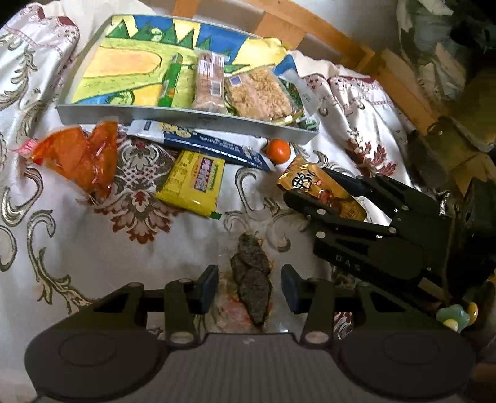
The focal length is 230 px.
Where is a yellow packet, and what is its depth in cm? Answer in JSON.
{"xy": [192, 181], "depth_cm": 20.8}
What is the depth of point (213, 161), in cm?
24.0
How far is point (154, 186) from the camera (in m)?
0.20
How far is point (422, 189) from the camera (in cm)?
36.5
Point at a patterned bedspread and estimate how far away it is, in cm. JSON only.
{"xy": [62, 236], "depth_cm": 13.8}
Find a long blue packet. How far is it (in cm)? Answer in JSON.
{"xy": [211, 144], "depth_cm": 24.4}
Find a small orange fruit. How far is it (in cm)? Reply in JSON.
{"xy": [278, 150], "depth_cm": 28.6}
